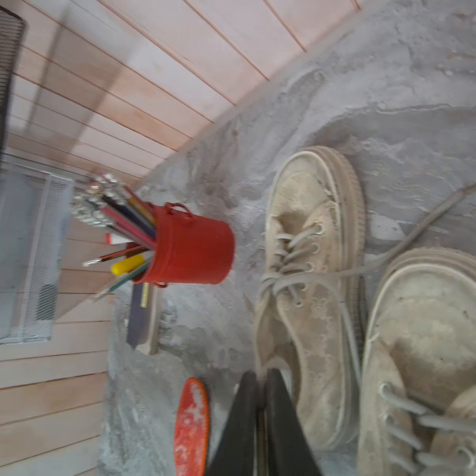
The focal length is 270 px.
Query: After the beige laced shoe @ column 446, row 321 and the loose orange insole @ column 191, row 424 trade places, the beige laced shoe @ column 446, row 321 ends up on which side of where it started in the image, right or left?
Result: left
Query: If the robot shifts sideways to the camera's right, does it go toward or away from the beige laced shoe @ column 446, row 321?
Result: toward
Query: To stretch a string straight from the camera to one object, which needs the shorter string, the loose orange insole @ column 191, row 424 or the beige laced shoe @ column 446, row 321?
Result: the beige laced shoe
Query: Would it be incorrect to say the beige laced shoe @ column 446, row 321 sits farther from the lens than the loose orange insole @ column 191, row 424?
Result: yes
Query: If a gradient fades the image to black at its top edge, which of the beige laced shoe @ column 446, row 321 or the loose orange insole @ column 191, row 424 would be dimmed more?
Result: the beige laced shoe
